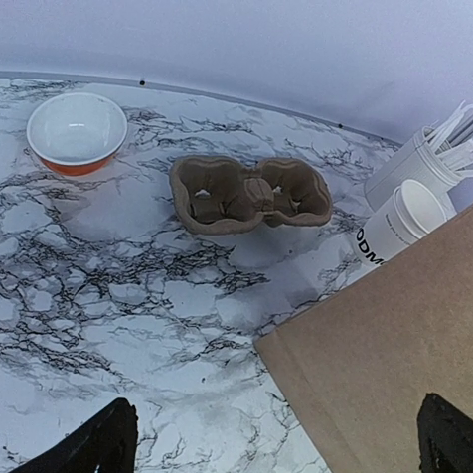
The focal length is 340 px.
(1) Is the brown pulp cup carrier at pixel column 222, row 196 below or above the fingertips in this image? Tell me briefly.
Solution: In the image, the brown pulp cup carrier at pixel column 222, row 196 is above the fingertips.
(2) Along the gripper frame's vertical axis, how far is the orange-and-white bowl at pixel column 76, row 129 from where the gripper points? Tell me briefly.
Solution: Go 0.072 metres up.
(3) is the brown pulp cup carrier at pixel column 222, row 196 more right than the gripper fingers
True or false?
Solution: false
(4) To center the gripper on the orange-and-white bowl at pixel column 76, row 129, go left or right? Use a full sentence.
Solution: For alignment with the orange-and-white bowl at pixel column 76, row 129, the direction of travel is left.
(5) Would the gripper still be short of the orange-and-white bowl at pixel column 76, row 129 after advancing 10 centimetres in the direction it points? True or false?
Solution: true
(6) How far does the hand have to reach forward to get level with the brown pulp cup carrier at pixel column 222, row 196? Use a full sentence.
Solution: The forward distance from the fingertips along the gripper's axis to the brown pulp cup carrier at pixel column 222, row 196 is 0.336 metres.
